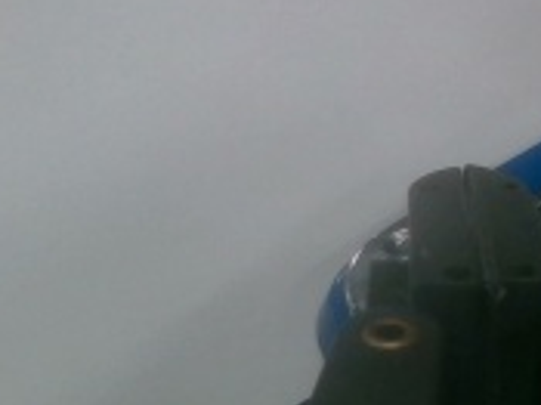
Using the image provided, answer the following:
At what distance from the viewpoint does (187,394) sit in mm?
131

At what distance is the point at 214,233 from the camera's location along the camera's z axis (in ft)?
0.509

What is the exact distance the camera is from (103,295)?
5.77 inches

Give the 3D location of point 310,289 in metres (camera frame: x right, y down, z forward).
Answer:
(0.009, 0.018, 0.144)

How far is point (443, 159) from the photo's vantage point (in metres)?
0.166

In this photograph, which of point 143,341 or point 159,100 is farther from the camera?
point 159,100

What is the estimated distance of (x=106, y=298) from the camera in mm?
146

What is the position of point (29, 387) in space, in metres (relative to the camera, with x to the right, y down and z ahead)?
(-0.043, 0.034, 0.134)

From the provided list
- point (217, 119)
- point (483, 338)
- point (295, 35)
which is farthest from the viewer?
point (295, 35)

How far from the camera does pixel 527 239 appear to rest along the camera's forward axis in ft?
0.275

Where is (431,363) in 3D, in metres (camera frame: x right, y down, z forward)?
(0.017, 0.017, 0.068)

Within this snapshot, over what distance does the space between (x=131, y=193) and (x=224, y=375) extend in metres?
0.053

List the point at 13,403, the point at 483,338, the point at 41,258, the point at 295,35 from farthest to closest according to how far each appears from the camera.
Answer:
the point at 295,35 → the point at 41,258 → the point at 13,403 → the point at 483,338

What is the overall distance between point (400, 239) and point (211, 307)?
48 mm

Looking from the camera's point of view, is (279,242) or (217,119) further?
(217,119)

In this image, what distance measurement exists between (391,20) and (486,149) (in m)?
0.061

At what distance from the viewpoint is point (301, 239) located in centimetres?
15.2

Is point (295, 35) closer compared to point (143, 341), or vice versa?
point (143, 341)

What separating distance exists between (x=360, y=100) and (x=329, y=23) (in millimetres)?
37

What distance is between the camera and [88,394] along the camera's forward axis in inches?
5.22

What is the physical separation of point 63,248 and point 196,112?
0.049 meters

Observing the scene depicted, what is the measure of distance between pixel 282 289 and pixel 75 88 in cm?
8.6

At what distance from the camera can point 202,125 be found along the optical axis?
17.8cm
